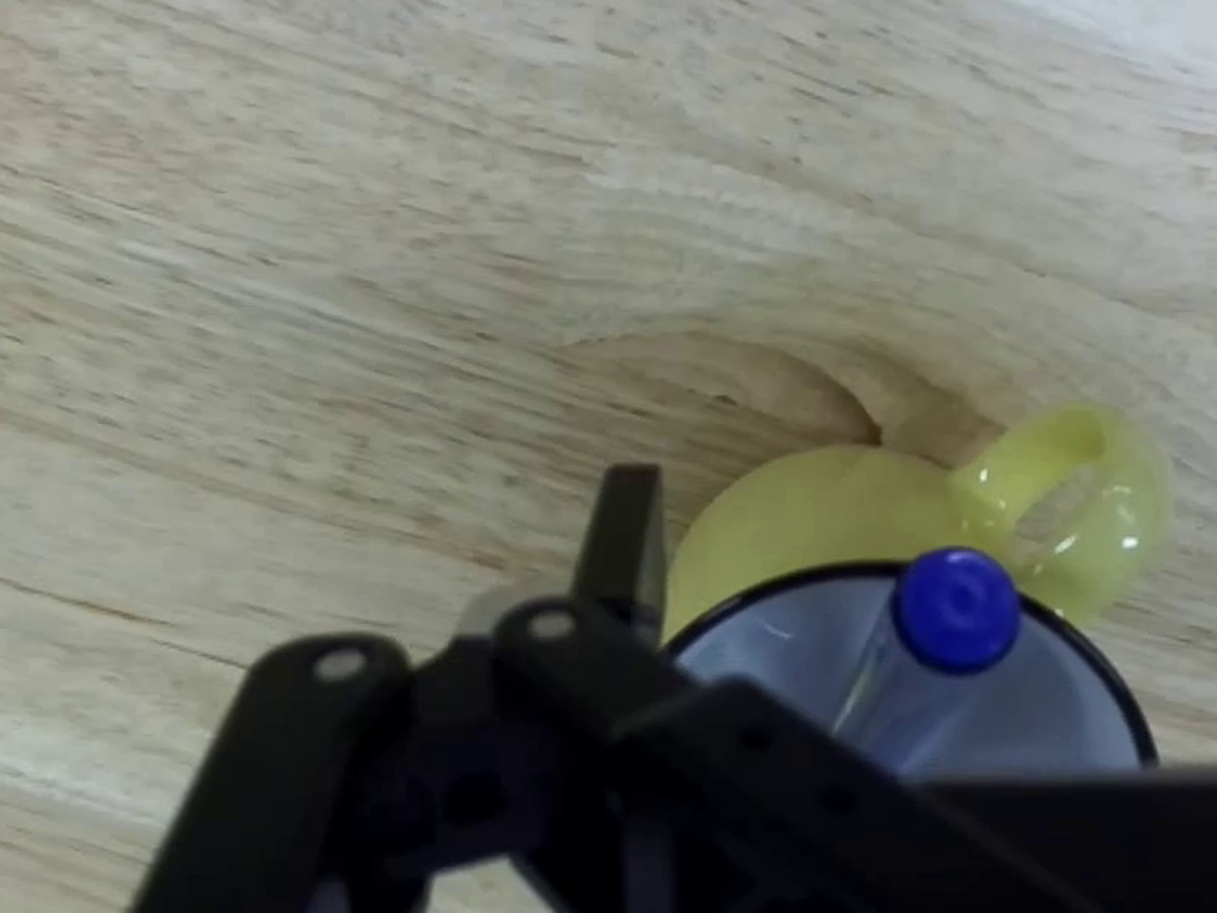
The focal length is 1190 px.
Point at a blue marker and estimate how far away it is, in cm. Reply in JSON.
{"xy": [961, 611], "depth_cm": 16.8}
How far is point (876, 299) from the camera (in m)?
0.27
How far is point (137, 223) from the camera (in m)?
0.26
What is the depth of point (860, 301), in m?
0.27
